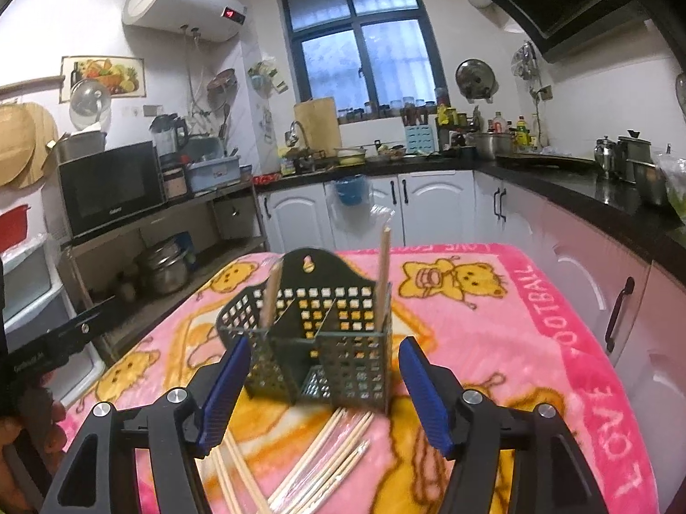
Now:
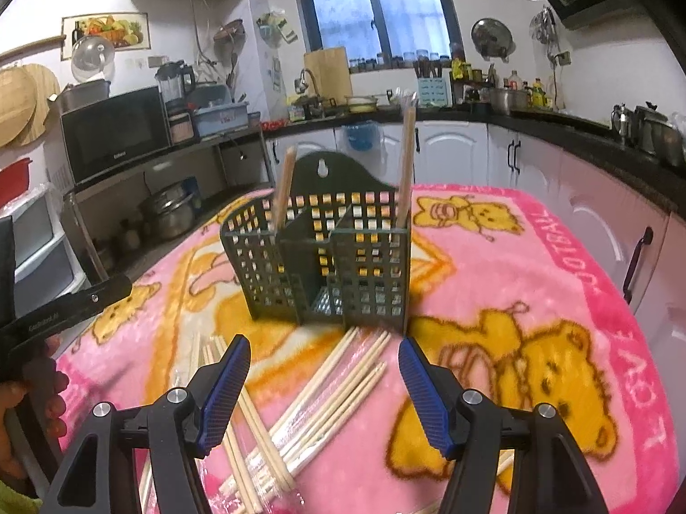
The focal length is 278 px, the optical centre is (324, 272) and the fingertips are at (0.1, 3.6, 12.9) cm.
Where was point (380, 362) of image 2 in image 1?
[364, 441]
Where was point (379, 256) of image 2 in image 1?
[361, 352]
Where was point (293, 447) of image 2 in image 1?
[289, 512]
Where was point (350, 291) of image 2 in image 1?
[335, 380]
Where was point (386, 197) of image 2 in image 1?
[367, 292]
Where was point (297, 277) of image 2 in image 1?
[288, 367]
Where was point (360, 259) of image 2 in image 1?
[342, 356]
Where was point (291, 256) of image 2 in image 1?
[281, 353]
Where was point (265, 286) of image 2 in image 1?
[259, 371]
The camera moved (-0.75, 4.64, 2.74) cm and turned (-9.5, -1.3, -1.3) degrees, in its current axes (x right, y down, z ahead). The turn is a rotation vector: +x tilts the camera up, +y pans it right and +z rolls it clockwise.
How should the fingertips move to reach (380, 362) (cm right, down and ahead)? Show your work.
Match in image 1: (364, 441)
Lens distortion: too large to triangulate
Depth: about 22.9 cm
Right of the camera: about 4.9 cm
Down from the camera: about 7.9 cm
From the fingertips = (right, down, depth) - fingertips = (4.9, 7.9, 22.9) - (0.1, 3.6, 12.9) = (4.8, 4.3, 10.0) cm
Would the fingertips close on that exact spot? no
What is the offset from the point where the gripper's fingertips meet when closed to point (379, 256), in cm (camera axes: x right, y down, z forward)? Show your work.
Match in image 1: (361, 352)
Lens distortion: too large to triangulate
Depth: about 22.2 cm
Right of the camera = (x - centre x) * depth / focal length = (379 - 324) * 22.2 / 278 = 4.4 cm
Down from the camera = (y - centre y) * depth / focal length = (256 - 272) * 22.2 / 278 = -1.3 cm
From the fingertips = (right, down, depth) - fingertips = (4.4, -1.3, 22.2) - (0.1, 3.6, 12.9) = (4.3, -4.9, 9.3) cm
Would the fingertips close on that exact spot? no
